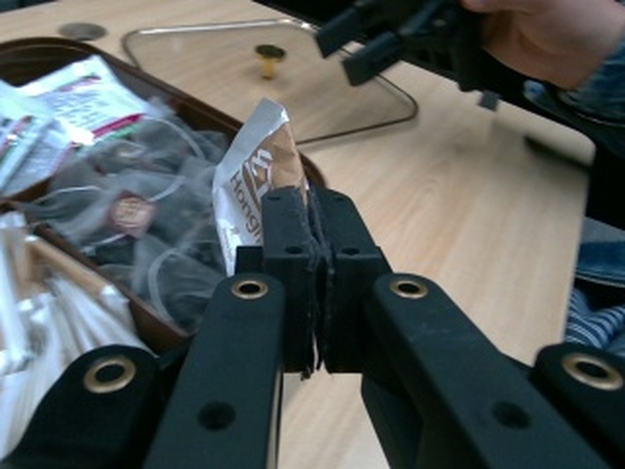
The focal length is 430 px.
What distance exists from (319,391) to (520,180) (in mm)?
288

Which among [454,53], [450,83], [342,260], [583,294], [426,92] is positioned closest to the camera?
[342,260]

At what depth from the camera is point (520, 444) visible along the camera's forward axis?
0.159 feet

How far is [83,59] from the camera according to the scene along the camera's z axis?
292 millimetres

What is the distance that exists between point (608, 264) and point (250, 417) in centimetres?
37.6

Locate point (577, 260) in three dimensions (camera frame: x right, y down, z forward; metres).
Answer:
(0.216, 0.022, 0.368)

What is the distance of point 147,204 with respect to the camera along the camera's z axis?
199 millimetres

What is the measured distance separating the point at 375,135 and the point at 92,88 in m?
0.244

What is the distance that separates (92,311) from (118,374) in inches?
4.59

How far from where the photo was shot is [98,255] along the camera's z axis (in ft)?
0.593

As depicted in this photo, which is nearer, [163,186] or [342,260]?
[342,260]

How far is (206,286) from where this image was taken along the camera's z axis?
0.178 meters

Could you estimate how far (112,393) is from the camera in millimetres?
55

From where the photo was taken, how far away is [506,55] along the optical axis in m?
0.326

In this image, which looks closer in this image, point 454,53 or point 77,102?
point 77,102

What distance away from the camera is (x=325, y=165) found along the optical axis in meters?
0.355

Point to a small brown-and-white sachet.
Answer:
(254, 170)

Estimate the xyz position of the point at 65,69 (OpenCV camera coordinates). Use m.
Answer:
(-0.167, -0.112, 0.271)
